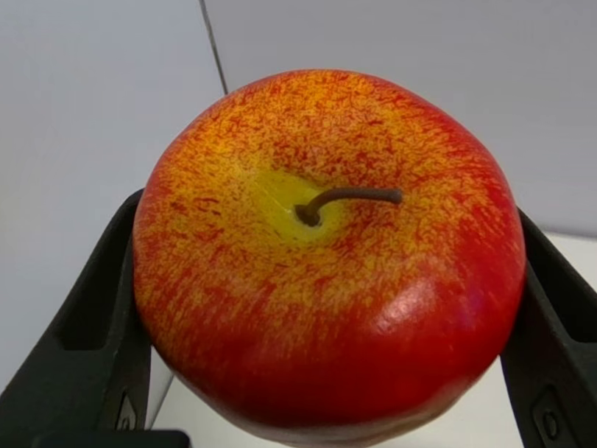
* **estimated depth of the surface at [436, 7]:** 33.5 cm
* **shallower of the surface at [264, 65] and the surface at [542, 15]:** The surface at [542, 15]
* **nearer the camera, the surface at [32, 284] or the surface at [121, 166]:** The surface at [32, 284]
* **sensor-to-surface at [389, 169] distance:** 8.0 cm
